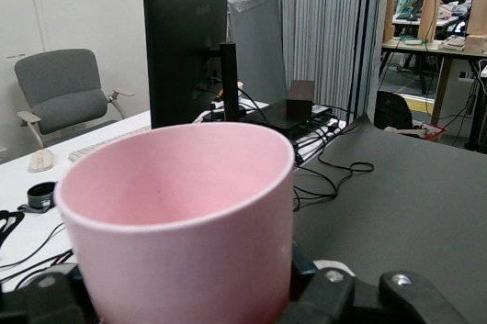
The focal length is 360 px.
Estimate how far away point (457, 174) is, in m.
0.891
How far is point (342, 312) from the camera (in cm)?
9.1
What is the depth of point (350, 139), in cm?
110.2
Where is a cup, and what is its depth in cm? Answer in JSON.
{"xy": [177, 213], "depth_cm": 14.0}
